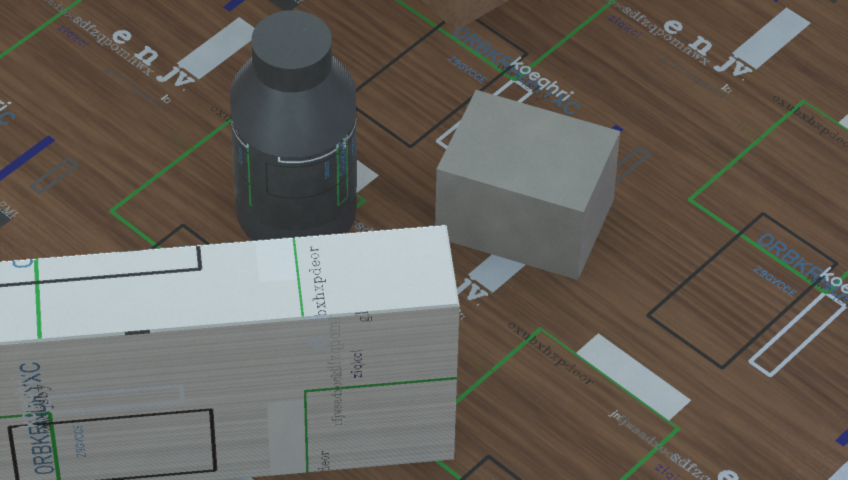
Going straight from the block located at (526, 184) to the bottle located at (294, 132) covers 3.7 inches.
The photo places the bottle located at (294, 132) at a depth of 45.3 inches.
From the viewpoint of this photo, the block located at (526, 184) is 46.2 inches away.
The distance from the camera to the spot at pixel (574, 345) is 46.3 inches.
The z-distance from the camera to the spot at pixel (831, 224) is 47.9 inches.
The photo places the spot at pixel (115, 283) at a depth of 42.3 inches.
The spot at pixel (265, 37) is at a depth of 45.0 inches.
